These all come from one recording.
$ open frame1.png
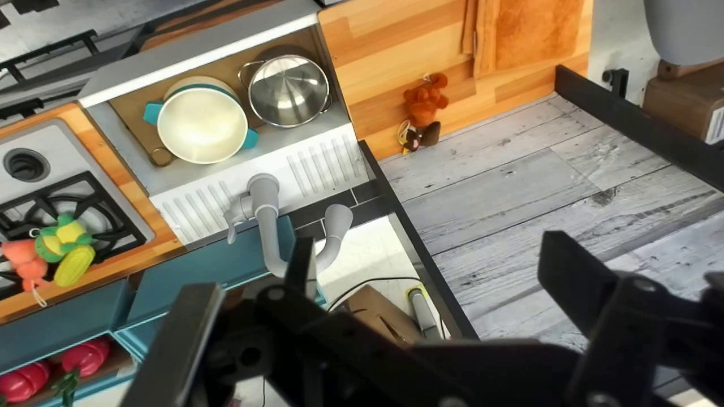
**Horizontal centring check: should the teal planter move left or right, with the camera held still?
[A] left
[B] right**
[B] right

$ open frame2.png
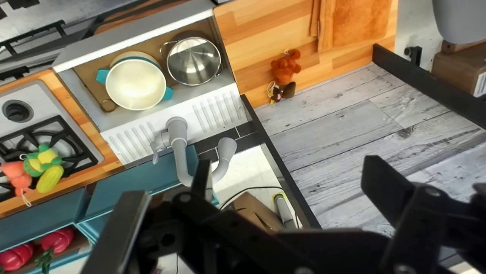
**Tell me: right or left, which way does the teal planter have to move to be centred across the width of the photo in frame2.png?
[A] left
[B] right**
[B] right

